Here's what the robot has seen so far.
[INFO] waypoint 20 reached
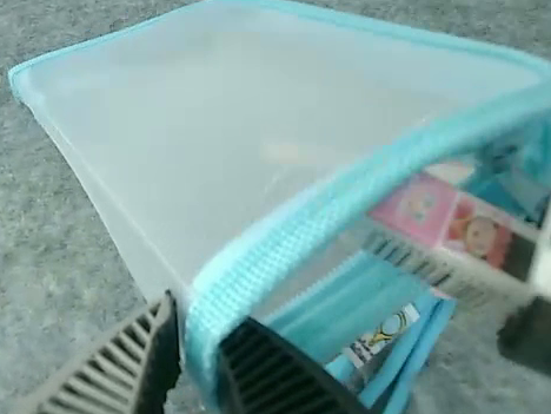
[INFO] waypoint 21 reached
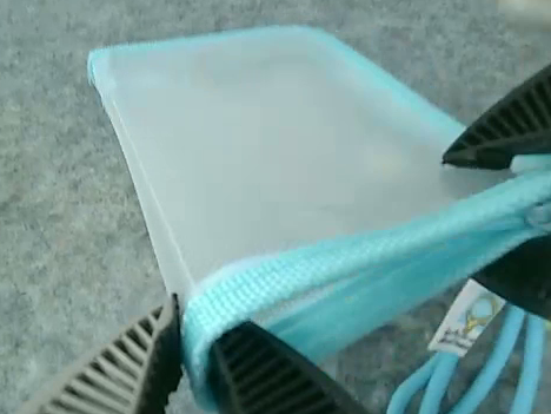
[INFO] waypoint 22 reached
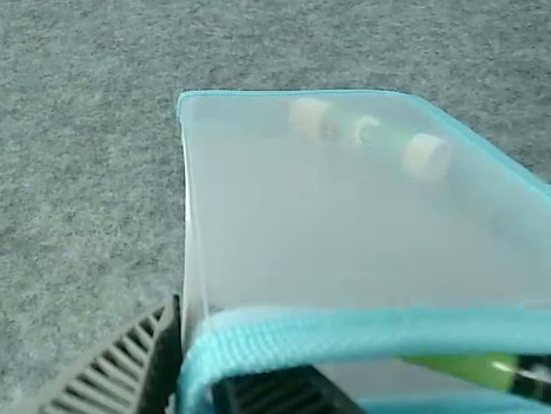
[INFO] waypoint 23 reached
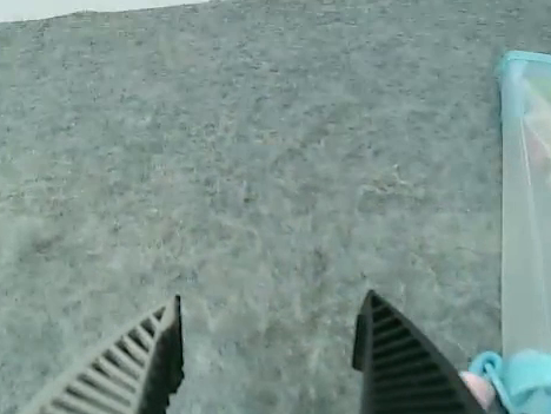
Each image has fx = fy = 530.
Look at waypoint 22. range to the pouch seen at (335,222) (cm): 22
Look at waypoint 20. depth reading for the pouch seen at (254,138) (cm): 21
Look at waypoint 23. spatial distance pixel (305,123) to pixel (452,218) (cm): 10
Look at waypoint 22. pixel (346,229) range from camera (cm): 22
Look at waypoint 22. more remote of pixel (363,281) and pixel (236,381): pixel (363,281)
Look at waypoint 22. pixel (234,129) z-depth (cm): 26
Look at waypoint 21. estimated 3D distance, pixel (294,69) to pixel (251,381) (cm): 19
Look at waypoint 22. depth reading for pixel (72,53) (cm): 33
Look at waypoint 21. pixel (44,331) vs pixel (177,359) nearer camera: pixel (177,359)
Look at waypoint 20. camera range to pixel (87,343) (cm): 20
